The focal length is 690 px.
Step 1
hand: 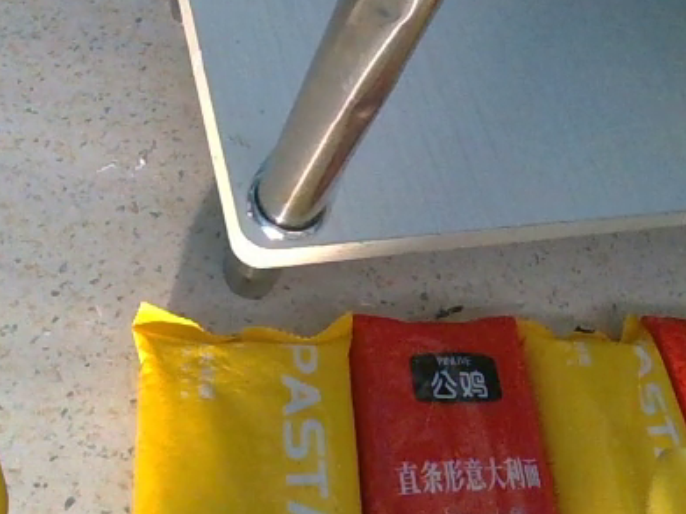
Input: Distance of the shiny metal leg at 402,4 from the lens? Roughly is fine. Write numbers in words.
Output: One hundred fifty-four millimetres
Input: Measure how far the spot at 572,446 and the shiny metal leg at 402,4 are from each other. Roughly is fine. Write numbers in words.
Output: Two hundred thirteen millimetres
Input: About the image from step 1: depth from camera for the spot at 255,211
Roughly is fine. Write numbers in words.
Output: Two hundred forty-three millimetres
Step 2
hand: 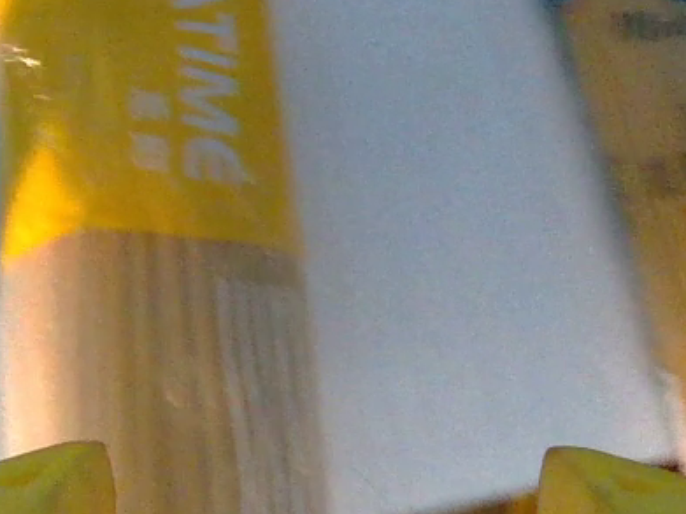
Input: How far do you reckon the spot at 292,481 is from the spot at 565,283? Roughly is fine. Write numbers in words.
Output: One hundred twenty-one millimetres
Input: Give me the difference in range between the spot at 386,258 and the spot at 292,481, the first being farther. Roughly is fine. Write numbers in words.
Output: Fifty-eight millimetres
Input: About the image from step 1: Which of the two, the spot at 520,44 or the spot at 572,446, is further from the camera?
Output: The spot at 520,44
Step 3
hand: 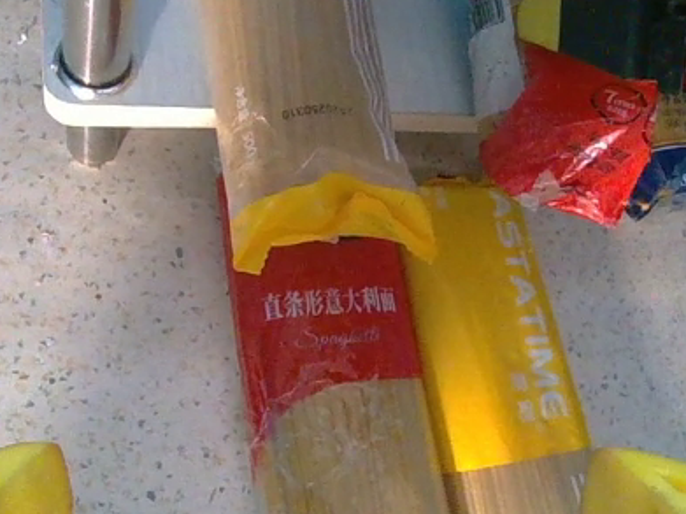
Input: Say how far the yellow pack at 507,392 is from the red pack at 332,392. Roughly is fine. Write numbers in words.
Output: Eighty-four millimetres
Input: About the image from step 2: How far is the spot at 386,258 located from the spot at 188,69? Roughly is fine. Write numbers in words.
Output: Eighty-two millimetres
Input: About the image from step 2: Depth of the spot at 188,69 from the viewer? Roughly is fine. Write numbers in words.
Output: One hundred seventy-seven millimetres
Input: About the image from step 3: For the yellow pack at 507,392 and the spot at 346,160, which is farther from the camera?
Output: The yellow pack at 507,392
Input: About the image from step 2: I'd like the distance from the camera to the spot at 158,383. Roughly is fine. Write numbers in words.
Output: One hundred forty-nine millimetres
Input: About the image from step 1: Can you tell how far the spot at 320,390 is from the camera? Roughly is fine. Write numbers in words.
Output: Two hundred sixty-seven millimetres
